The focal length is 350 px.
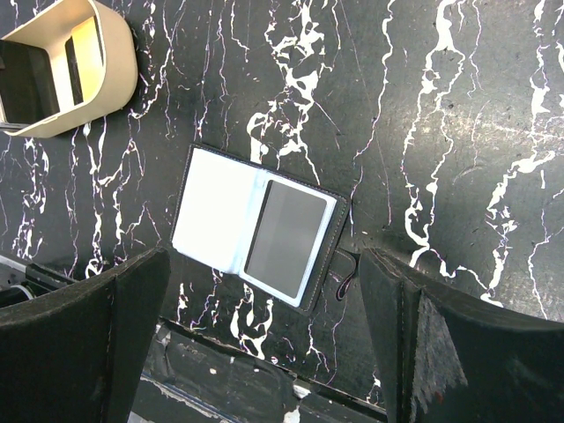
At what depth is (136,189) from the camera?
0.360 meters

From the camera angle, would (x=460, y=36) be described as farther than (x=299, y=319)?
No

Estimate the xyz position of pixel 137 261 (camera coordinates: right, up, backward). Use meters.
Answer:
(-0.050, -0.016, -0.119)

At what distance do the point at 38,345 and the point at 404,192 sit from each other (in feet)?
0.754

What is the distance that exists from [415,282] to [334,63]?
0.686 feet

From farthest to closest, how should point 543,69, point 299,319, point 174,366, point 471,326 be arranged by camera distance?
point 174,366, point 299,319, point 543,69, point 471,326

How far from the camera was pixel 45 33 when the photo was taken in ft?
1.169

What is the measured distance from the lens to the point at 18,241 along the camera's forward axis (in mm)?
463

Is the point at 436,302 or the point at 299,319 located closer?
the point at 436,302

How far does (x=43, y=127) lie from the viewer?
35.4cm

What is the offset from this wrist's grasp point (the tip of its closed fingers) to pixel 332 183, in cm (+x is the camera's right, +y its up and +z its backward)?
(4.7, 4.1, -12.1)

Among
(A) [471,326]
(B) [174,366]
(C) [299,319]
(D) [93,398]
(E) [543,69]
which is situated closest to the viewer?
(A) [471,326]

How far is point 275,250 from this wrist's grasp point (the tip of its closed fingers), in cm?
13.9

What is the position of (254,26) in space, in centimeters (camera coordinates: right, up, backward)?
(-2.4, 15.6, -28.6)

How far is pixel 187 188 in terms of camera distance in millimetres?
317

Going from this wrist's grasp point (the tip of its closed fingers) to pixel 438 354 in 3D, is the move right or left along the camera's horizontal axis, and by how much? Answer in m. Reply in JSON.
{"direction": "right", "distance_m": 0.044}

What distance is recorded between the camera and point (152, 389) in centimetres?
37.6

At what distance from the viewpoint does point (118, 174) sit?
1.211ft

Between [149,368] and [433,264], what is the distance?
315 mm

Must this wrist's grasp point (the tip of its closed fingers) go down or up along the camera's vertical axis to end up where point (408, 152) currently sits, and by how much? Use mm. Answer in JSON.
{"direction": "up", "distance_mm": 61}

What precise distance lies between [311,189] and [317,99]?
71mm

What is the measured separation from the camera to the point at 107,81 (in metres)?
0.312

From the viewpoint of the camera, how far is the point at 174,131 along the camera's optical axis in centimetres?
33.1

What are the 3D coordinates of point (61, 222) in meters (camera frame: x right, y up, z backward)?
(-0.270, -0.009, -0.419)

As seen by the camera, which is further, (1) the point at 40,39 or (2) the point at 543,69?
(1) the point at 40,39

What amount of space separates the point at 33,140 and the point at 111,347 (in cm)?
44.5

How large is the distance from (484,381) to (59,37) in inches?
18.20
